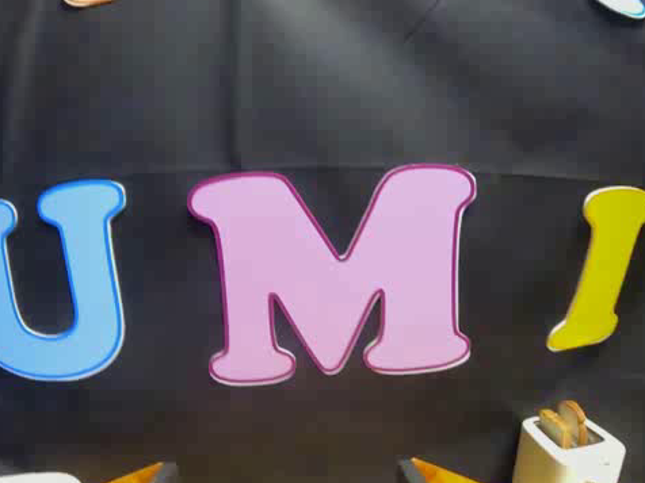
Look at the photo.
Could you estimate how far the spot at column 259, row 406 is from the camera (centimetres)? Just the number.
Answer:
56.1
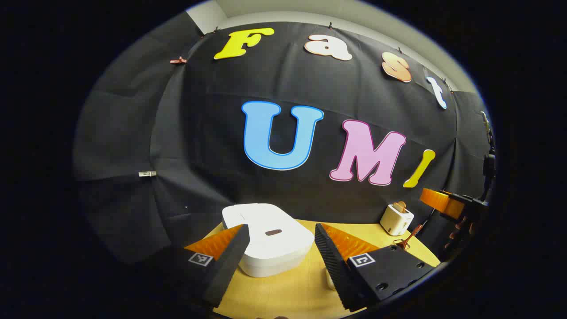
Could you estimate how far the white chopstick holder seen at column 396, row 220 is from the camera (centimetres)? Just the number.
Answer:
54.0
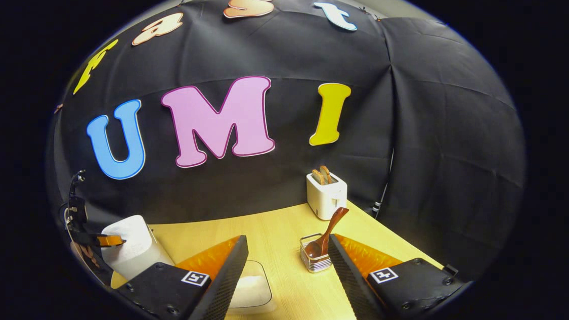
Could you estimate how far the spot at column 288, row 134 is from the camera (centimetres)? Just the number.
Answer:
60.0
